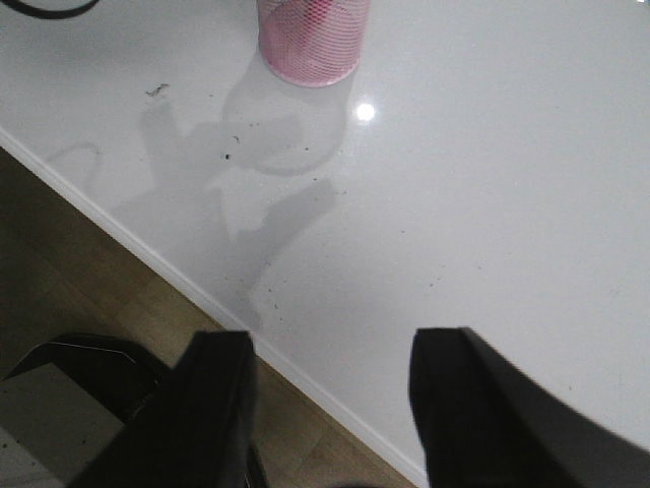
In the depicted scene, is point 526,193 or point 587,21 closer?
point 526,193

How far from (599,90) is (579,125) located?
1.54 inches

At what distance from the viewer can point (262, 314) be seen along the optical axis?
32.8 centimetres

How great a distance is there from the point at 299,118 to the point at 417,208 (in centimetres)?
11.2

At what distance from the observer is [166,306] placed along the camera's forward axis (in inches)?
41.86

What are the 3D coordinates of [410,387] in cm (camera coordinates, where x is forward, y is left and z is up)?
(11.5, -2.0, -3.6)

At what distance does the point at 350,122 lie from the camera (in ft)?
1.243

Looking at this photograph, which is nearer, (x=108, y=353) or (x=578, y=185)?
(x=578, y=185)

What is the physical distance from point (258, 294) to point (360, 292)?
0.224 ft

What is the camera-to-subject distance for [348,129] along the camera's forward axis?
37.7cm

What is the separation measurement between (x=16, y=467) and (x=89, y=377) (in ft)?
0.977

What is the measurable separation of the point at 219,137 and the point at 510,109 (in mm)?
225

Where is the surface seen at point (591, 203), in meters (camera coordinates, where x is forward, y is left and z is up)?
(0.371, -0.199, 0.021)

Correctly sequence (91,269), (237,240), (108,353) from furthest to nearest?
(91,269) → (108,353) → (237,240)

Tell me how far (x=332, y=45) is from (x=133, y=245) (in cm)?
19.2

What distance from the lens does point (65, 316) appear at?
1.042 m

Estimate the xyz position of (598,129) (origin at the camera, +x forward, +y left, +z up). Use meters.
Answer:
(0.393, -0.215, 0.080)

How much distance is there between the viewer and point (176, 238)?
0.340 metres

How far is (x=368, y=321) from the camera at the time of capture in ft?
1.088

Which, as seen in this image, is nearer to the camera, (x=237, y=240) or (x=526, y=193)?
(x=237, y=240)

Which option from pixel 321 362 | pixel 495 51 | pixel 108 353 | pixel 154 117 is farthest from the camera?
pixel 108 353

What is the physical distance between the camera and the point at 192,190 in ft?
1.155

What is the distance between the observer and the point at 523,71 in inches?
15.95
